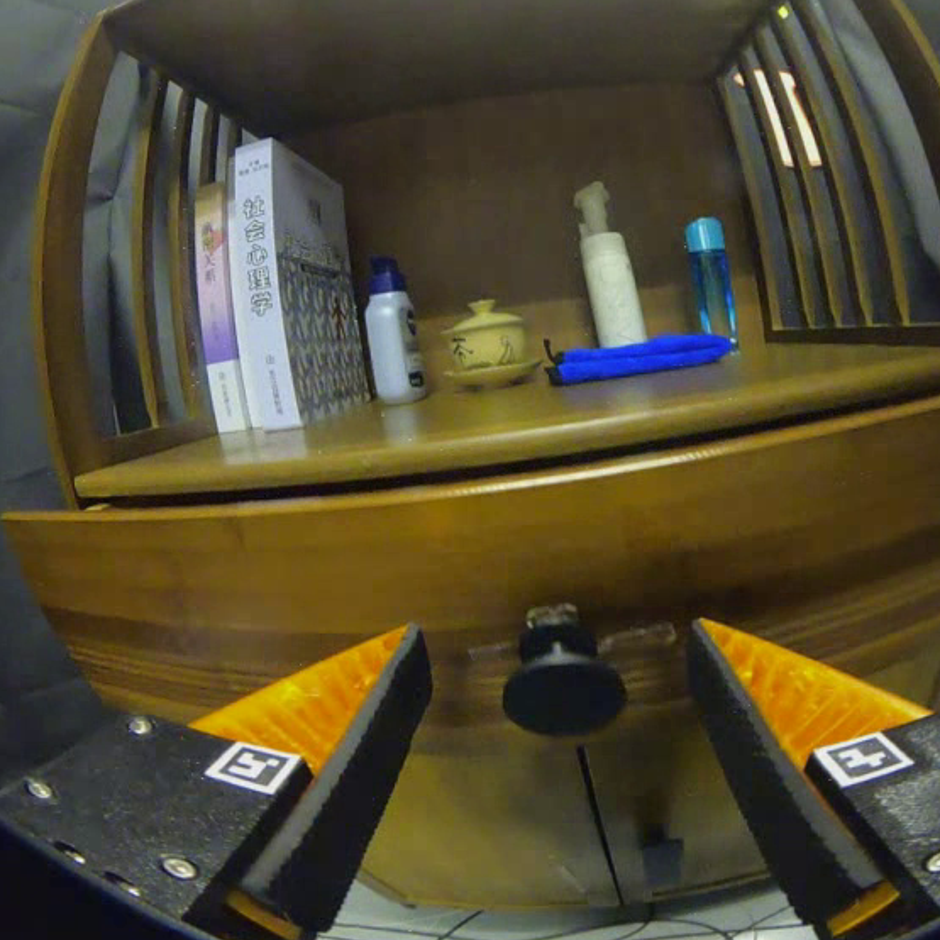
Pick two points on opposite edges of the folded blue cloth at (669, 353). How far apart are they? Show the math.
Physical size ≈ 13.5 cm
Opposite edges: (554, 369), (734, 345)
Size in the image = √((734 - 554)² + (369 - 345)²) = 182 px
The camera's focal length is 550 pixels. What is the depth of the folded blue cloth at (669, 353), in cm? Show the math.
Depth = focal length · physical size / size in the image = 550 · 13.5 / 182 = 40.8 cm
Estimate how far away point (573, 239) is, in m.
0.54
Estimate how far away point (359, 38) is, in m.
0.35
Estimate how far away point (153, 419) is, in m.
0.32
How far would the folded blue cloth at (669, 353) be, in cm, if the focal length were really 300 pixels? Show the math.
Depth = focal length · physical size / size in the image = 300 · 13.5 / 182 = 22.3 cm
